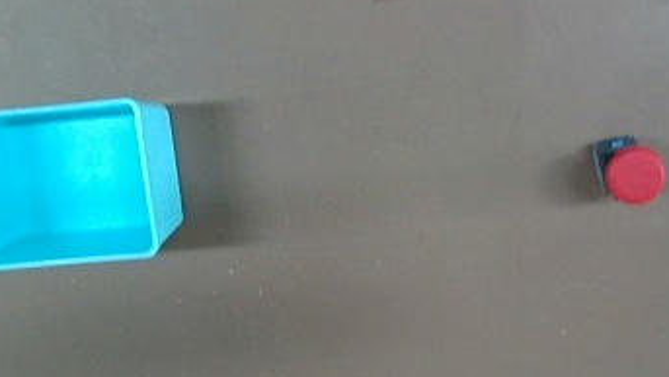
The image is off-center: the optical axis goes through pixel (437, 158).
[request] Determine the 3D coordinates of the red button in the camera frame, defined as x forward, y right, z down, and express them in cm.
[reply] (49.3, 13.0, 0.7)
